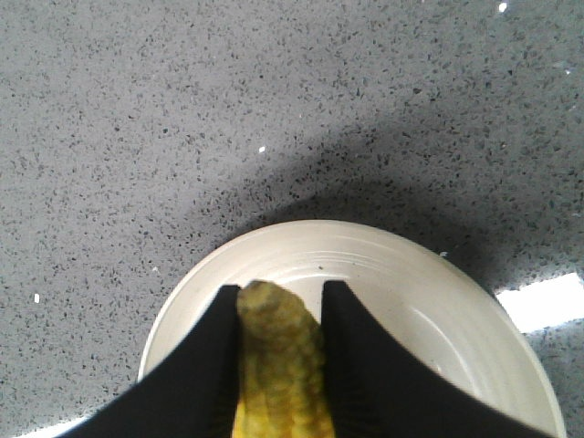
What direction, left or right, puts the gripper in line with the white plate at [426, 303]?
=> Right
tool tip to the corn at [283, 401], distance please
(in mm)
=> Roughly 26 mm
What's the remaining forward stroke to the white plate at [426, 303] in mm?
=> Roughly 75 mm
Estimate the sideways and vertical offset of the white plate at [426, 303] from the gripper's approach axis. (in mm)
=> 68 mm right and 49 mm down
